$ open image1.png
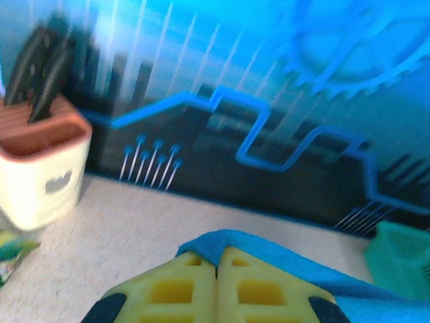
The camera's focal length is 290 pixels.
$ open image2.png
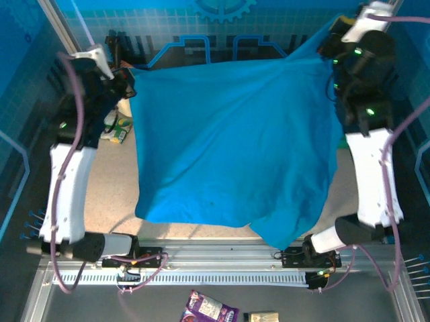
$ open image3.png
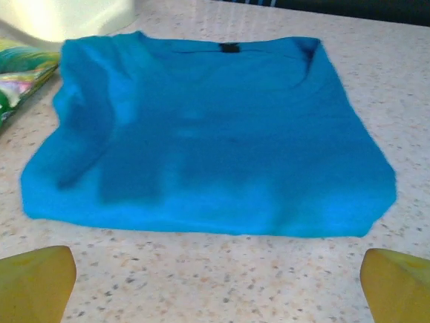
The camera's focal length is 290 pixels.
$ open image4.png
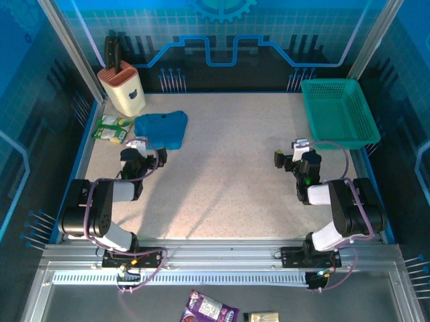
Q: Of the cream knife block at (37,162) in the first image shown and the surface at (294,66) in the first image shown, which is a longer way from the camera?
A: surface at (294,66) in the first image shown
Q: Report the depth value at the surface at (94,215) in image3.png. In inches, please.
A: 6.0
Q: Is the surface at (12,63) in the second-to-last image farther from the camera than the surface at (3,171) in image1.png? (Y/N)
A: N
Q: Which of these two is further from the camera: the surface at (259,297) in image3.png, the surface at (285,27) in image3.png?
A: surface at (285,27) in image3.png
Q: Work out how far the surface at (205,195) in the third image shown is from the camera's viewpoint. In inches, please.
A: 6.3
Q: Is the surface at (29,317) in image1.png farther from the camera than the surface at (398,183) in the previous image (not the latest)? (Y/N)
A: Y
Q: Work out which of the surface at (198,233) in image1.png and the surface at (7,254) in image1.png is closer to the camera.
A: surface at (7,254) in image1.png
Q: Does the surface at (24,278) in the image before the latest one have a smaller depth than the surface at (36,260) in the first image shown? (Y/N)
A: Y
